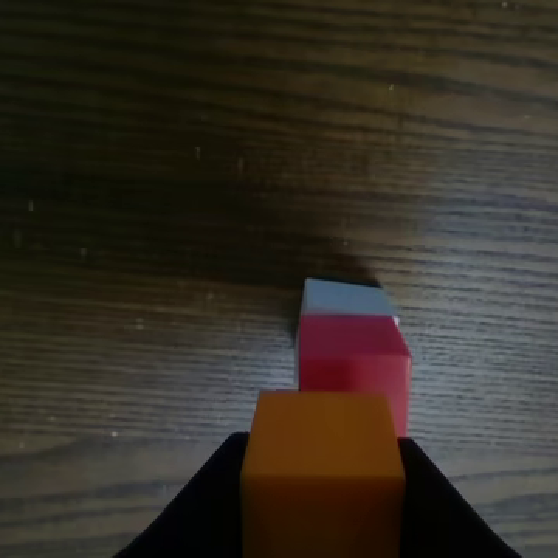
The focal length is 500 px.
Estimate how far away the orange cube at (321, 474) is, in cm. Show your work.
Real size ≈ 2.6 cm
Edges: (242, 474), (403, 474)
Size in pixels = 403 - 242 = 161 px
Distance = focal length · real size / size in pixels = 500 · 2.6 / 161 = 8.1 cm
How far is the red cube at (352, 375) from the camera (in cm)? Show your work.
Real size ≈ 2.7 cm
Edges: (299, 374), (410, 377)
Size in pixels = √((410 - 299)² + (377 - 374)²) = 111 px
Distance = focal length · real size / size in pixels = 500 · 2.7 / 111 = 12.2 cm
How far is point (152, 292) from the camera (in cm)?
16.1
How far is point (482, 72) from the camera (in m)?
0.147
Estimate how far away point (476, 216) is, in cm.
15.8
